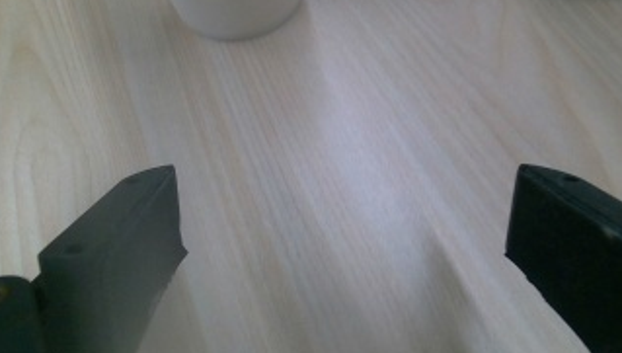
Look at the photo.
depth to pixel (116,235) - 69 mm
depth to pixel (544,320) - 123 mm
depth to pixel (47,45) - 165 mm
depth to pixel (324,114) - 151 mm
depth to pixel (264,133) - 148 mm
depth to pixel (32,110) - 154 mm
